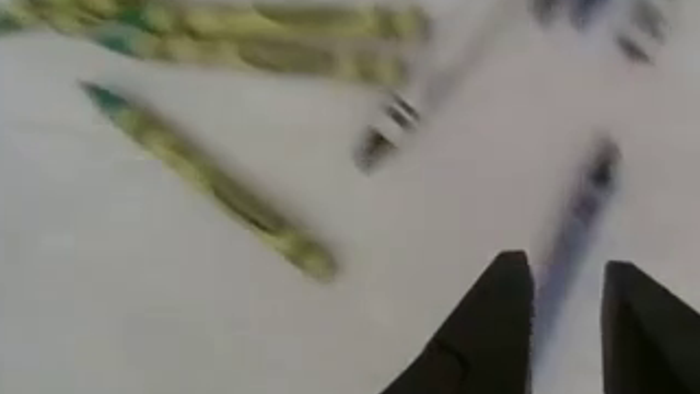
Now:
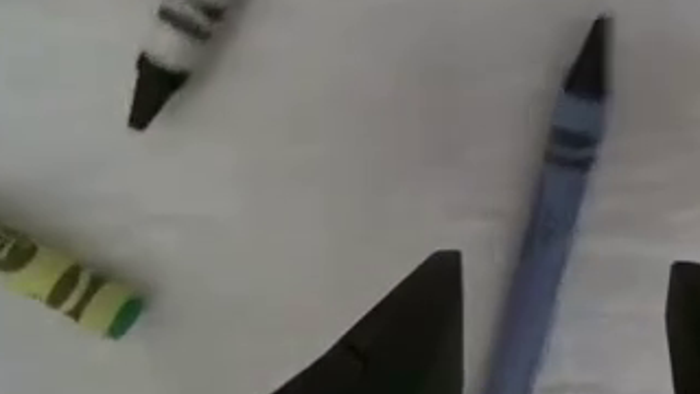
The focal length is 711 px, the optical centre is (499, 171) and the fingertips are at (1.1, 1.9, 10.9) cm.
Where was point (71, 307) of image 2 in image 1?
[299, 262]
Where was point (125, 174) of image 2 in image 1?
[347, 192]
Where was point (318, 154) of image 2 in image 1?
[453, 196]
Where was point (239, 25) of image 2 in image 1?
[428, 124]
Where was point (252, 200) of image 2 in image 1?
[413, 216]
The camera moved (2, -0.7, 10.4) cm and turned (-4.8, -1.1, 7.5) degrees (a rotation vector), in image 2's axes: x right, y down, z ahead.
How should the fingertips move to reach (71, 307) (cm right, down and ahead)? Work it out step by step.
Same point in image 1: (299, 262)
Lens distortion: small
With the camera's turn undone = (299, 262) rotated by (4.8, 1.1, -7.5) degrees = (325, 226)
Shift in x = 325 − 71 = 254 px
Pixels from centre = 325 − 499 = -174 px
Depth = (focal length × move right − pixels from centre × move ahead) ÷ shift = (711 × 2 − (-174) × 10.4) ÷ 254 = (1422 − (-1809.6)) ÷ 254 = 3231.6 ÷ 254 = 12.7 cm
Right of the camera ≈ -7.8 cm
Down from the camera ≈ 2.5 cm
From the fingertips = (right, down, depth) − fingertips = (-7.8, 2.5, 12.7) − (1.1, 1.9, 10.9) = (-8.9, 0.6, 1.8) cm
Between the fingers? no
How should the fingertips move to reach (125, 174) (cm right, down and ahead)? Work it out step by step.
Same point in image 1: (347, 192)
Lens distortion: small
With the camera's turn undone = (347, 192) rotated by (4.8, 1.1, -7.5) degrees = (361, 151)
Shift in x = 361 − 125 = 236 px
Pixels from centre = 361 − 499 = -138 px
Depth = (focal length × move right − pixels from centre × move ahead) ÷ shift = (711 × 2 − (-138) × 10.4) ÷ 236 = (1422 − (-1435.2)) ÷ 236 = 2857.2 ÷ 236 = 12.1 cm
Right of the camera = (x − centre x) × depth ÷ focal length = (125 − 499) × 12.1 ÷ 711 = -6.4 cm
Down from the camera = (y − centre y) × depth ÷ focal length = (174 − 171) × 12.1 ÷ 711 = 0.1 cm
From the fingertips = (right, down, depth) − fingertips = (-6.4, 0.1, 12.1) − (1.1, 1.9, 10.9) = (-7.5, -1.8, 1.2) cm
Between the fingers? no
